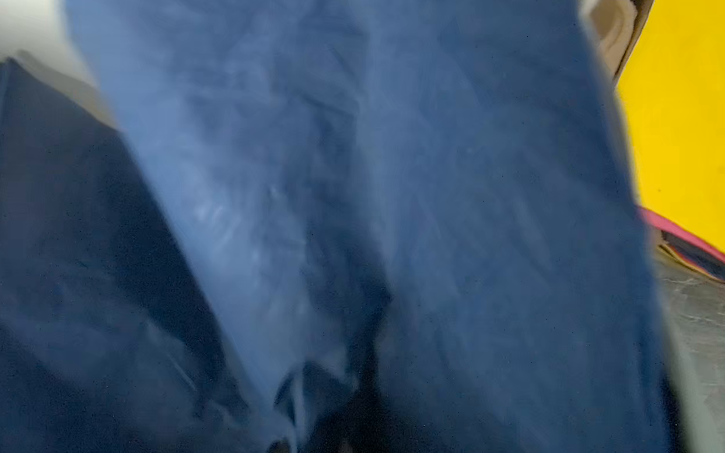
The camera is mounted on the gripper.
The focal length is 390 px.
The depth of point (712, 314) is 306 millimeters.
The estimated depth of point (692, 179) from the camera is 262 millimeters.
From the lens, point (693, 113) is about 269 millimeters away.
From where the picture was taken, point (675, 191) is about 258 millimeters away.
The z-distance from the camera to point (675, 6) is 277 millimeters.
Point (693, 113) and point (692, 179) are 39 millimeters apart.
